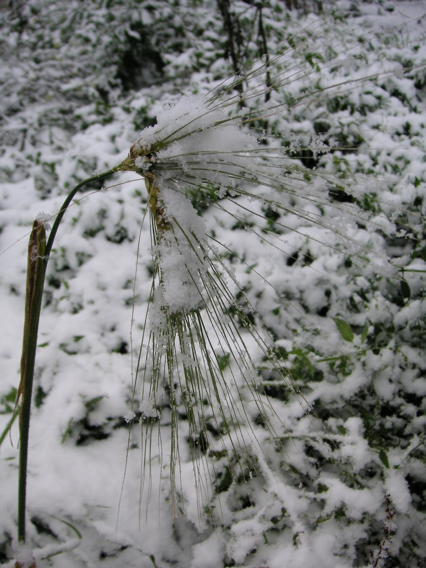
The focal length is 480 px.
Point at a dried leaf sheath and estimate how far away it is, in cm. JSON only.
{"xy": [29, 353], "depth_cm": 22.3}
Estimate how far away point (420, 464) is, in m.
0.275
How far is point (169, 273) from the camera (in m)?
0.203
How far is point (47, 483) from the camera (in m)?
0.292
